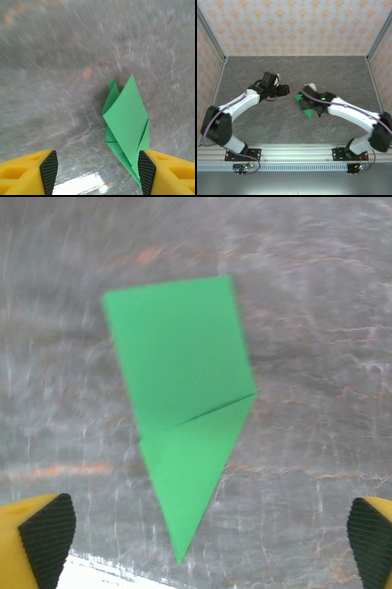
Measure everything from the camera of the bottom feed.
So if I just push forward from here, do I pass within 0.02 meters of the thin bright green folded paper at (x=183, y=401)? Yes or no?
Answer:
No.
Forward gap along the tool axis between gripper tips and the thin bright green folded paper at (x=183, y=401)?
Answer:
About 0.144 meters.
